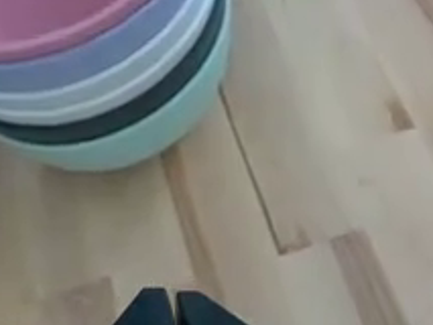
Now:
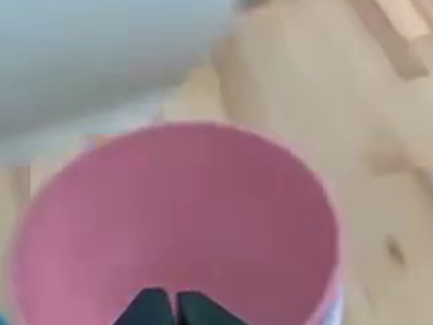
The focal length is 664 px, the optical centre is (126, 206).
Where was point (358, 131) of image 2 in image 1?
out of view
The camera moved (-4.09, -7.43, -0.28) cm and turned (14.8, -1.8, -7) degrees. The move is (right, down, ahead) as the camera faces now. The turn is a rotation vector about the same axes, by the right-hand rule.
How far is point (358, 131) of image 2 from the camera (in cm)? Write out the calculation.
In image 1: out of view, so can't triangulate
Estimated depth ~ 52.3 cm
